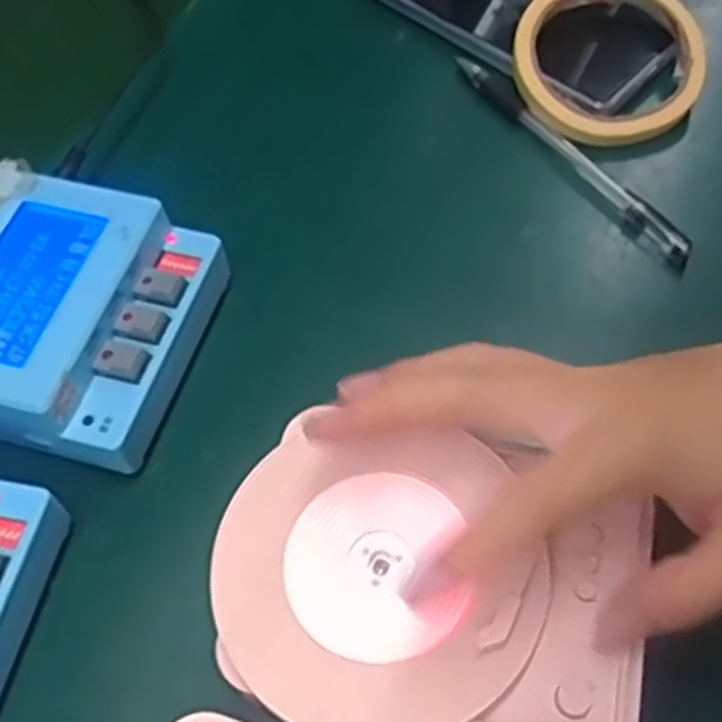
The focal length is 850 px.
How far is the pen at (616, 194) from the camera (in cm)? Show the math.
Edges: (458, 56), (687, 261)
True size across the line of sight: about 14.8 cm
Apparent size = sqrt((687 - 458)^2 + (261 - 56)^2) = 307 px
Depth = focal length * true size / apparent size = 850 * 14.8 / 307 = 41.0 cm
